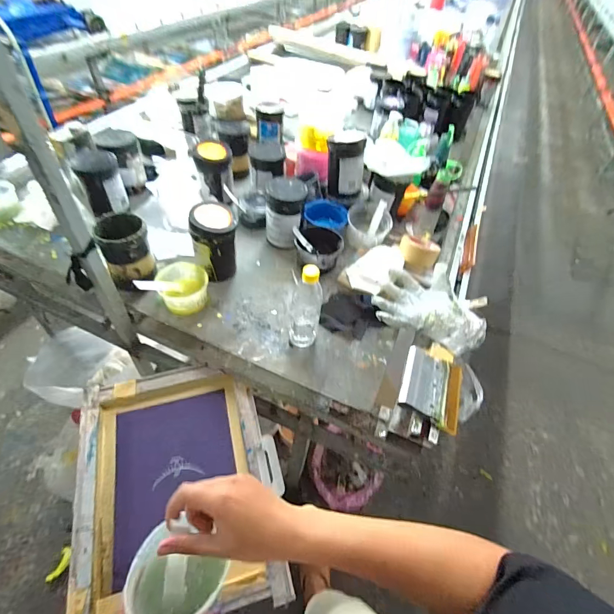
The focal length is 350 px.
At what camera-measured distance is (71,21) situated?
2004 mm

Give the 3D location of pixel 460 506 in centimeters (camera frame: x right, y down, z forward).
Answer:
(62.1, 80.5, 142.4)

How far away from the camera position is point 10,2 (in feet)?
6.127

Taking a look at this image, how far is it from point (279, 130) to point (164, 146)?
428mm

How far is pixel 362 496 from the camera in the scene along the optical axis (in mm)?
1145

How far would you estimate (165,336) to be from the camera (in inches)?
34.27

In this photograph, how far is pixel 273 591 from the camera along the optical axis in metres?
0.620

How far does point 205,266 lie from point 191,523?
58.2 centimetres

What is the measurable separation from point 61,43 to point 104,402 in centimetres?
231.3

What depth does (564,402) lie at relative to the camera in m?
1.726

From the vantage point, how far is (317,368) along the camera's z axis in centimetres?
77.6

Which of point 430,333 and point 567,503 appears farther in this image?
point 567,503

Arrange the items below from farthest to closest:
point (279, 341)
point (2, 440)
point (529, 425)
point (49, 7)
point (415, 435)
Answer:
point (49, 7) > point (529, 425) > point (2, 440) > point (279, 341) > point (415, 435)

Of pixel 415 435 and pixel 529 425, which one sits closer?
pixel 415 435

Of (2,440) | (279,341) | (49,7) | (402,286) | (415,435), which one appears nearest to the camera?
(415,435)

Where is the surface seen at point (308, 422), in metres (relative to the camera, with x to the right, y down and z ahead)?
(0.004, 0.265, 0.806)

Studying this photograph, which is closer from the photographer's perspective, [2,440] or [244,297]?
[244,297]

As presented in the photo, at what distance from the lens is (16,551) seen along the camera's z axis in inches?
48.20

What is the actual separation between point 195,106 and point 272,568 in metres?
1.362

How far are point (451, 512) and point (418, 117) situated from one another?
67.17 inches

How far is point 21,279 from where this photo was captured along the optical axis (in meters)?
1.037

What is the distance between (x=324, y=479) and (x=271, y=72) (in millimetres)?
1832

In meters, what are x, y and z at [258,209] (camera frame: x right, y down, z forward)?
(-0.144, -0.289, 1.046)
